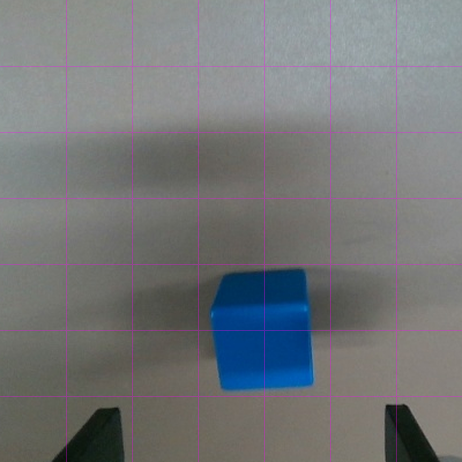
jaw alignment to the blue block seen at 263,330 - 2 mm to the right, 13 mm up
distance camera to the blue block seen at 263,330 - 222 mm
